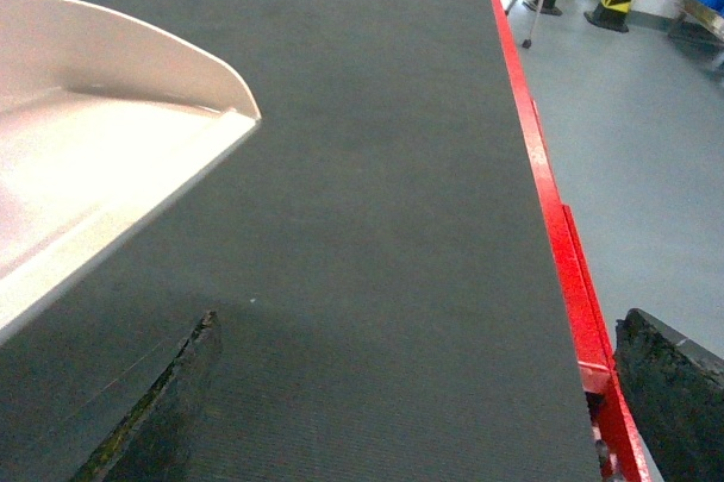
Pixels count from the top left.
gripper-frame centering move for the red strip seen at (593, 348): right by 18.9 cm, down by 25.6 cm
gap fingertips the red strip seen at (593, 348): 39.5 cm
